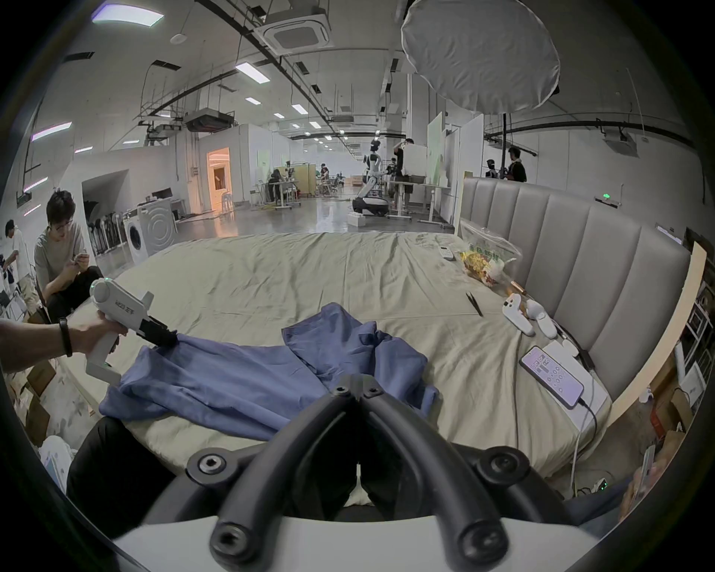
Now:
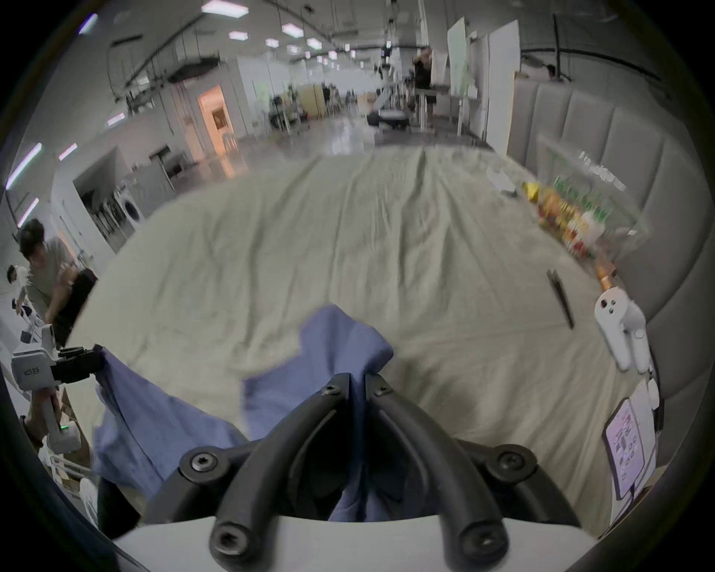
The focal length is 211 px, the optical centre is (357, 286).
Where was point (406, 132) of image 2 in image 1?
[385, 218]
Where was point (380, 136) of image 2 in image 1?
[363, 220]
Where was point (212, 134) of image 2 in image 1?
[211, 192]
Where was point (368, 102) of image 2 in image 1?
[354, 186]
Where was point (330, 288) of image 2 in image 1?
[344, 299]
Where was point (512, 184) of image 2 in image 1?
[451, 254]
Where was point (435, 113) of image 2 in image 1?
[411, 200]
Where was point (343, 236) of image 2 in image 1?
[348, 278]
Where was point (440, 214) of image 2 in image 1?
[403, 270]
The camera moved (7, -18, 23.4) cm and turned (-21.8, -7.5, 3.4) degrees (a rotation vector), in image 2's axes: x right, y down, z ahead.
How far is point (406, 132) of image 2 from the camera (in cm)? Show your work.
Match in image 1: (385, 218)
Lens distortion: too large to triangulate
Depth by eye ≈ 279.1 cm
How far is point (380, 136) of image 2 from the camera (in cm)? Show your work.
Match in image 1: (363, 220)
Lens distortion: too large to triangulate
Depth by eye ≈ 241.9 cm
